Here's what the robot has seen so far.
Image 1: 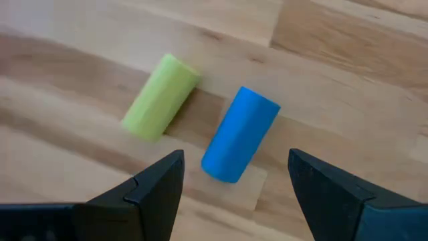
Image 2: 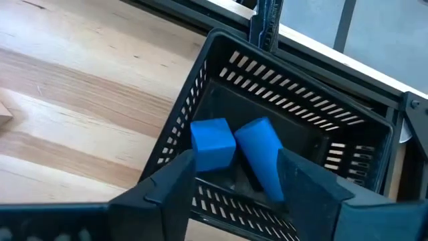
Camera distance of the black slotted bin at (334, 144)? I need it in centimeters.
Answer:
20.1 centimetres
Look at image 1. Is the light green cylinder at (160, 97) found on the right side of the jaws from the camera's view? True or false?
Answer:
false
